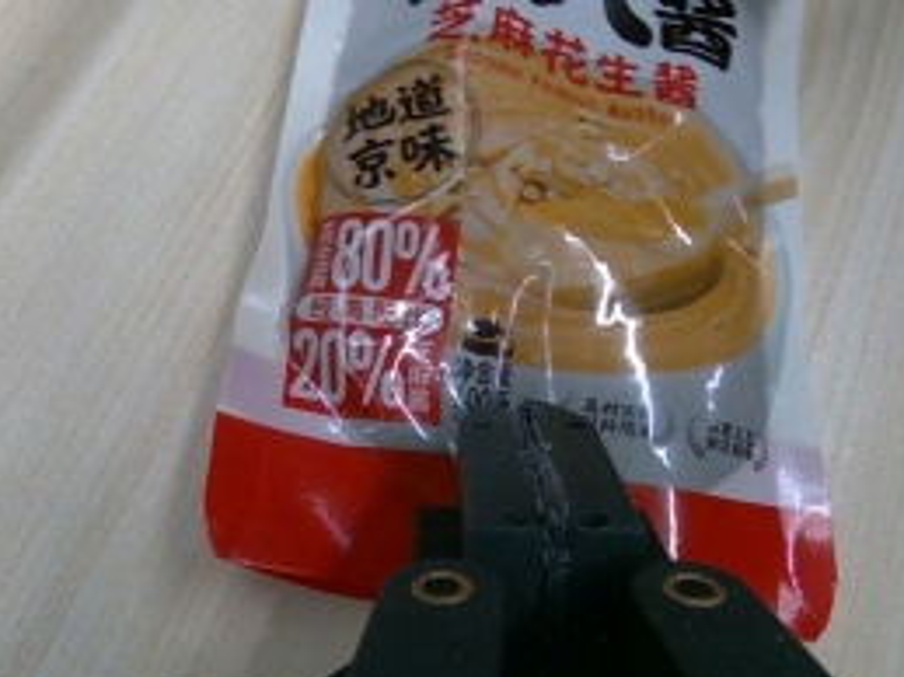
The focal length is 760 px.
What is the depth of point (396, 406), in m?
0.10
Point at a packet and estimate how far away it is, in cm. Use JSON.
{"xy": [532, 242], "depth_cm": 11.0}
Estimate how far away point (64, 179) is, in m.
0.12
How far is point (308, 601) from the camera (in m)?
0.11
